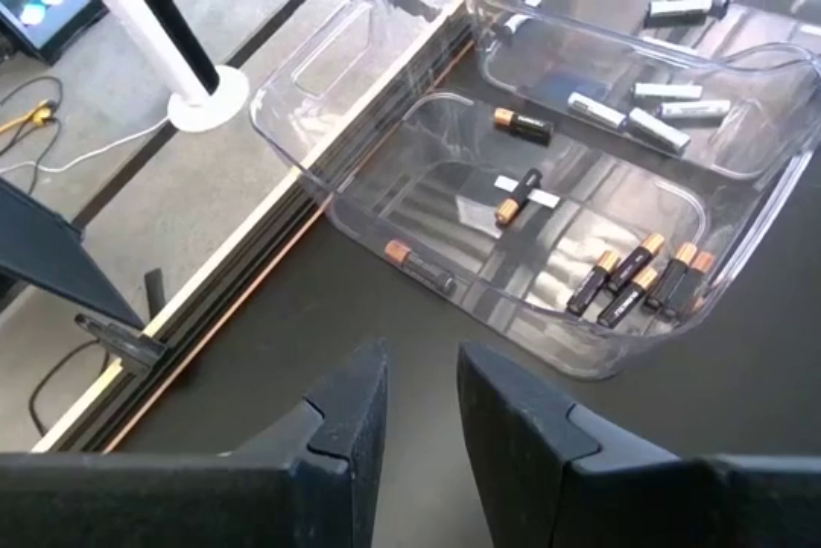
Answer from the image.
### how far till the fingertips are even with the white battery located at x=581, y=104
(Unit: millimetres) Number only.
276

### Along the tool's pointing axis, how far past the tip is the black-and-copper battery located at x=592, y=283? (Unit: millimetres) Number only.
183

### How much lateral travel brings the tool tip in line with the copper-topped black battery located at x=639, y=258? (Unit: millimetres)
145 right

### How far away from the fingertips is the dark battery located at x=426, y=273? (Unit: millimetres) Number only.
209

### How far ahead of your fingertips is the copper-topped black battery located at x=639, y=258, counting only the way the gripper faces? (Unit: millimetres) Number only.
184

### Give me the side offset to the white battery located at x=581, y=104, measured from the fingertips. (Unit: millimetres)
134 right

### Which way should the end effector shift to line up with the black-and-copper battery located at x=592, y=283, left or right?
right

